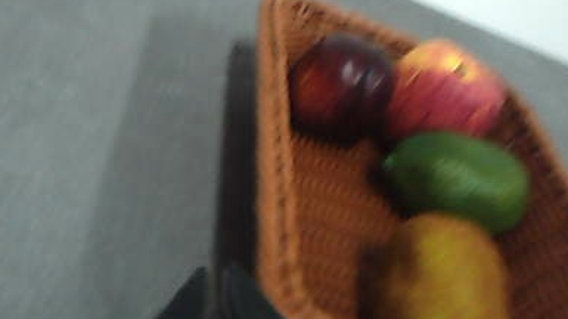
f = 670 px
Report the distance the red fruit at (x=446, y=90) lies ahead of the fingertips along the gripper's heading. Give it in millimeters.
270 millimeters
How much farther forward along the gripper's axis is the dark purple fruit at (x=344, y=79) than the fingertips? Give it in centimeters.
26.0 centimeters
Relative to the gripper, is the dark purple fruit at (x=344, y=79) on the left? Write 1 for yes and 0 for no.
0
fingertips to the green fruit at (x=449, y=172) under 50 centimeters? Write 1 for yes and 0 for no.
1
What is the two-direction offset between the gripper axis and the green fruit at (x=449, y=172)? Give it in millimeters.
121 millimeters right and 78 millimeters down
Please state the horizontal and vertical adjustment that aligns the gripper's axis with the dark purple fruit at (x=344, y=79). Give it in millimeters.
70 millimeters right and 37 millimeters down
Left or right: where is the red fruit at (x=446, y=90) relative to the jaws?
Right
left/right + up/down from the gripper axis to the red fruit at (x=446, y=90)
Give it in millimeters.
132 millimeters right and 48 millimeters down
